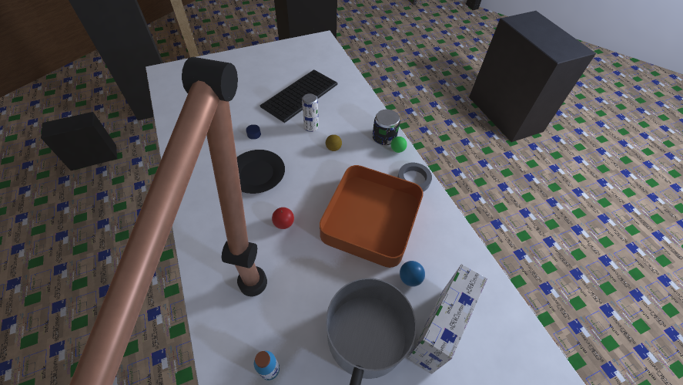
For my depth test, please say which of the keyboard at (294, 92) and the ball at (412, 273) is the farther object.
The keyboard

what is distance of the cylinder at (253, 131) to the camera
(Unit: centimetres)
Roughly 124.5 cm

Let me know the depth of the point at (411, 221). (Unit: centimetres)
Roughly 107.3 cm

